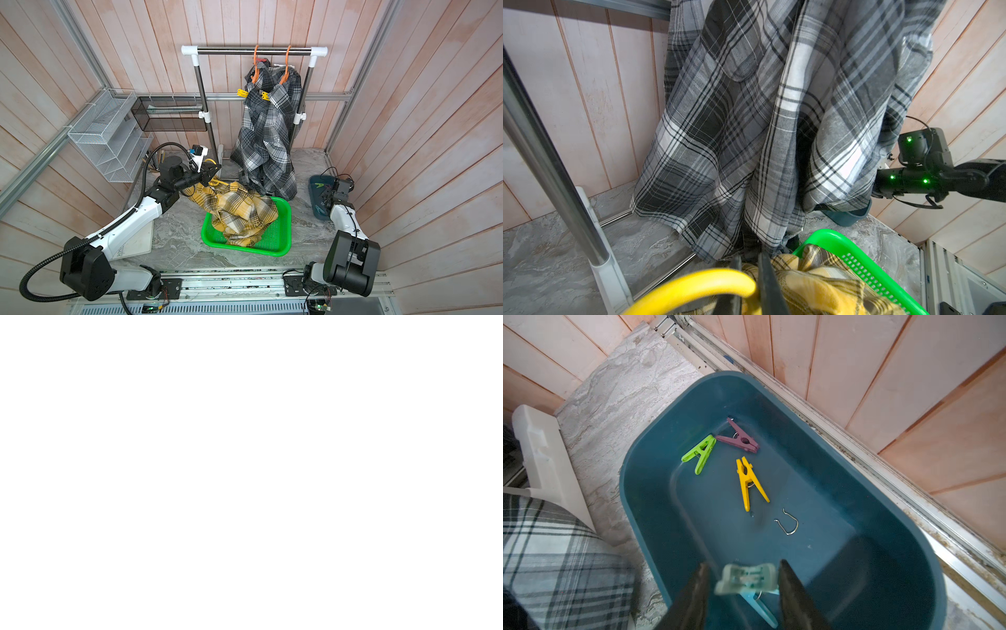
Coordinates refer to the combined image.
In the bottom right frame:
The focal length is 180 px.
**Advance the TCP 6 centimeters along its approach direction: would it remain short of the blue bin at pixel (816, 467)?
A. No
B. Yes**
B

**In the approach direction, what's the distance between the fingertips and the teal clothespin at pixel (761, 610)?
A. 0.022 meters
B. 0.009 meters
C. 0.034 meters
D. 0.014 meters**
C

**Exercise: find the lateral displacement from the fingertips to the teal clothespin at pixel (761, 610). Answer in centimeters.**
Right 1.5 centimeters

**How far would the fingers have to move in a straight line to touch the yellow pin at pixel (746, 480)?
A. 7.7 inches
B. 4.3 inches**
B

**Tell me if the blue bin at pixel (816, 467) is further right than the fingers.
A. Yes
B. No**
A

